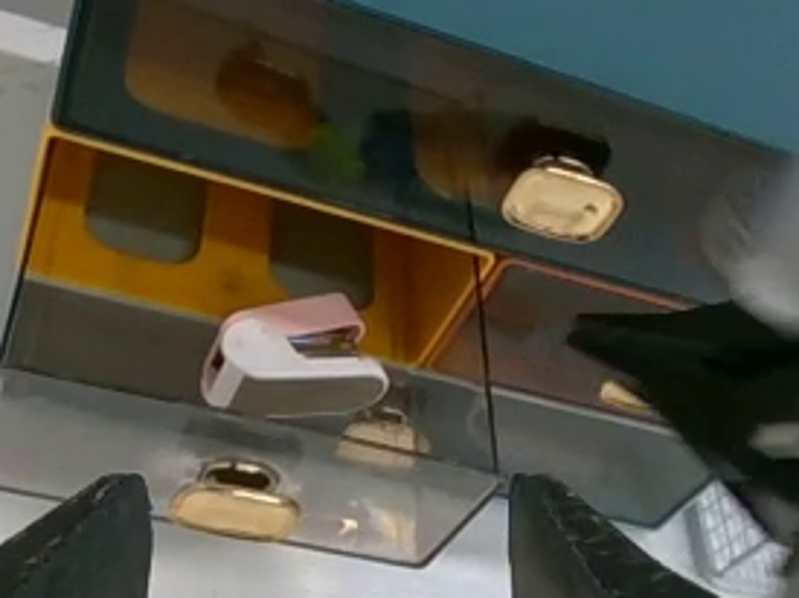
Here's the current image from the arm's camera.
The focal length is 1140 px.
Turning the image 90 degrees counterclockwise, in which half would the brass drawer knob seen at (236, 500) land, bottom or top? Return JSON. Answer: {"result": "bottom"}
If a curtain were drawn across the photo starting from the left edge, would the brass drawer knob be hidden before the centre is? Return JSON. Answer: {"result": "yes"}
